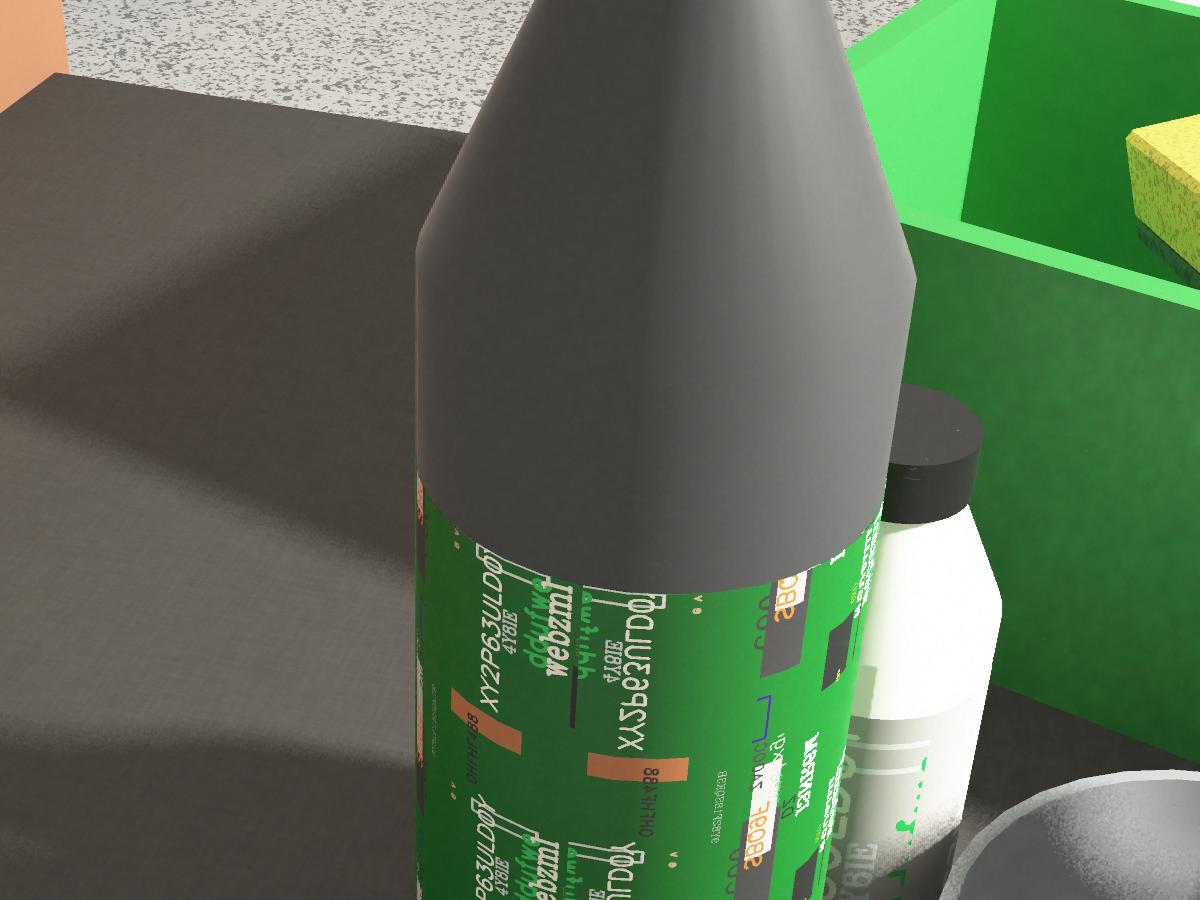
<question>Camera-to-pixel [119, 19] range?</question>
<answer>That's 337.9cm.</answer>
<question>how far is pixel [629, 869] from pixel [980, 565] in real life</question>
<answer>Looks like 10.5cm.</answer>
<question>Which is closer to where the photo was taken from, pixel [1033, 695] or pixel [472, 363]?</question>
<answer>Pretty sure it's pixel [472, 363].</answer>
